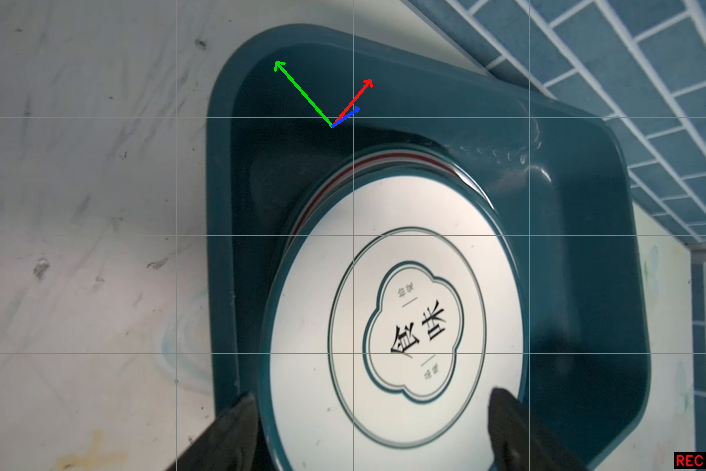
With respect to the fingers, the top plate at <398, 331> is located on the right.
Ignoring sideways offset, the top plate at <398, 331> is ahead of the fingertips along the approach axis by 68 millimeters.
